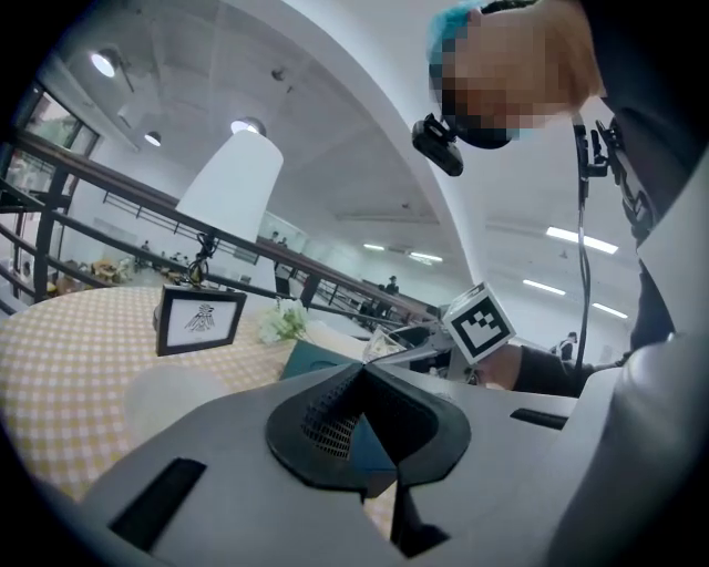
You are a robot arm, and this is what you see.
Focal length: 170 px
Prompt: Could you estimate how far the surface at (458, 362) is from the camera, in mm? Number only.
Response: 178

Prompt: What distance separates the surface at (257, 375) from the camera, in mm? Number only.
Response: 242

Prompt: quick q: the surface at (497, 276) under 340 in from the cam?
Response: yes

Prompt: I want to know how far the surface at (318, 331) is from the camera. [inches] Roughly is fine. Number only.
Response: 23

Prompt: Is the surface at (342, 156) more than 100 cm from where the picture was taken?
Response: yes

